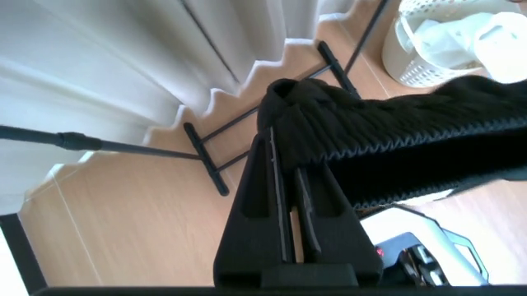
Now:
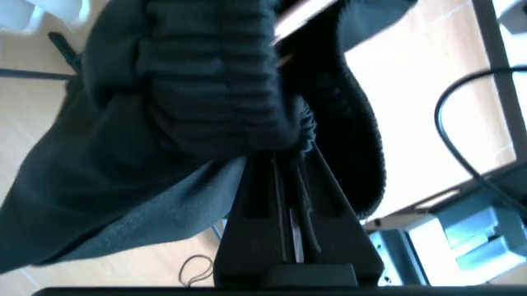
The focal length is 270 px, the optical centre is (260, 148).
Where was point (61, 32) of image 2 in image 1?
[191, 122]
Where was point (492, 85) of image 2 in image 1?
out of view
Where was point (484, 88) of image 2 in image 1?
out of view
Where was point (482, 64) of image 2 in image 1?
out of view
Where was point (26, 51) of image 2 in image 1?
[166, 138]
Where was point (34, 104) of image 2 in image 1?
[164, 179]
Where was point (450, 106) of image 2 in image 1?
out of view
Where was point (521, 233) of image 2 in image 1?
out of view
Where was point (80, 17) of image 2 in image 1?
[207, 111]
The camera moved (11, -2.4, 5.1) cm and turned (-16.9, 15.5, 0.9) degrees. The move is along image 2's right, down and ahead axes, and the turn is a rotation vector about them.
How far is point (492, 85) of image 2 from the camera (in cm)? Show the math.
Match in image 1: out of view, so can't triangulate
Estimated depth ≈ 138.4 cm
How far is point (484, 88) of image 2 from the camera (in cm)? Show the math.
Match in image 1: out of view, so can't triangulate
Estimated depth ≈ 138.1 cm
